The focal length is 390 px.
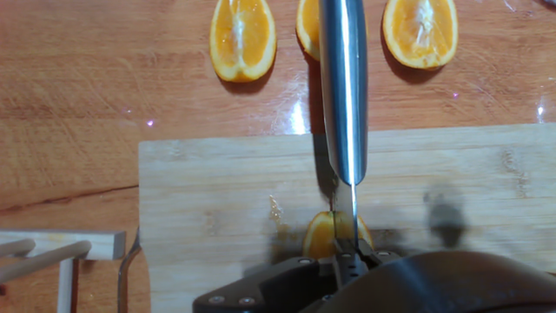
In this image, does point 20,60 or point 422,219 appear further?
point 20,60

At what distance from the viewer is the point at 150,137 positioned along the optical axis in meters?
0.315

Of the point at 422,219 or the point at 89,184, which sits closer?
the point at 422,219

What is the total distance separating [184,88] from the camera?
1.040 ft

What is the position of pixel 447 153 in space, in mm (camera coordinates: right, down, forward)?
(121, -3, 291)

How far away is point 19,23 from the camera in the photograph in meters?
0.324

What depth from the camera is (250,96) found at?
315 mm

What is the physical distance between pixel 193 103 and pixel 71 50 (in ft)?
0.357

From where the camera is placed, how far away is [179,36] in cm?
32.0

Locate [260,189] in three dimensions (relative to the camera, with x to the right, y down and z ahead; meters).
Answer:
(-0.018, 0.023, 0.293)

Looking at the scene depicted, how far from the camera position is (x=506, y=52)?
0.311 m

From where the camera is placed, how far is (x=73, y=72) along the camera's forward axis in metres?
0.320

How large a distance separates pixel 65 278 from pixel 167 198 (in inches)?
3.83

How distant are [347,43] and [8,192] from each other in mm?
290

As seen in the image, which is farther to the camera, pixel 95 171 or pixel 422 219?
pixel 95 171

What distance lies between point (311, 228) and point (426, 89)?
0.469 ft

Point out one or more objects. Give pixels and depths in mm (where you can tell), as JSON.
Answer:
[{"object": "orange", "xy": [322, 236], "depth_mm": 273}, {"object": "dish rack", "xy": [39, 256], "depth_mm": 236}, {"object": "knife", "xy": [342, 87]}]

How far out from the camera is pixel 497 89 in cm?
31.0
